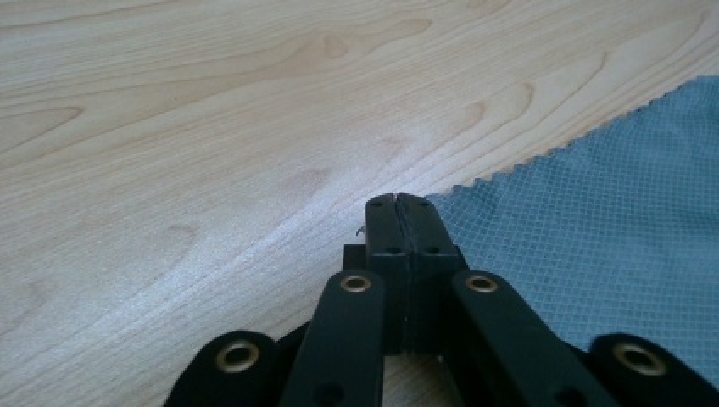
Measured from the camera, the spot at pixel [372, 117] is 0.157 meters away.
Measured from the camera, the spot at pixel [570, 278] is 0.121 meters away.
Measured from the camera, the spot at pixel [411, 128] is 0.158 meters away.
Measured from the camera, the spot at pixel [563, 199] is 0.148 meters away.
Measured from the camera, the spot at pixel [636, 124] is 0.182 meters away.
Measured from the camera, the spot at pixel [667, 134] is 0.180 meters away.
